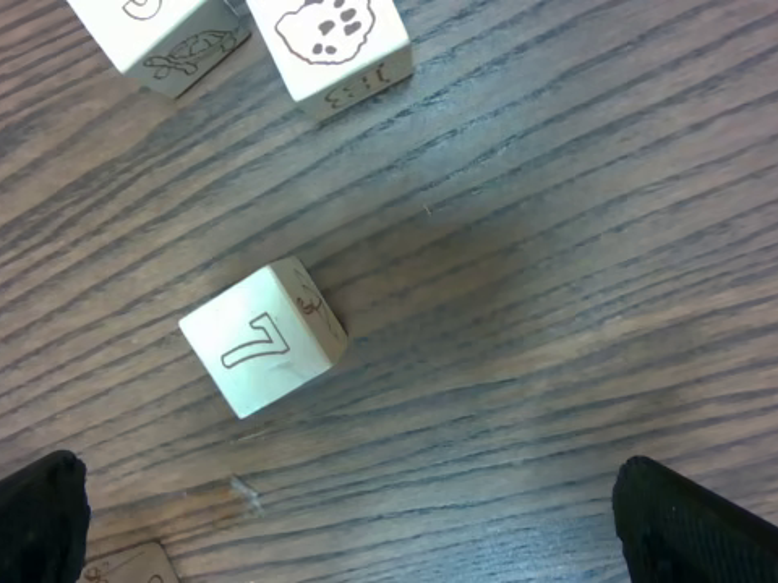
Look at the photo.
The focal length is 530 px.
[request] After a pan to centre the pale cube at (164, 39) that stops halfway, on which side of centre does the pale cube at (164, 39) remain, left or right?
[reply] Left
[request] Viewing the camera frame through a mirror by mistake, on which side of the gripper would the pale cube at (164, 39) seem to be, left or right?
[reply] Right
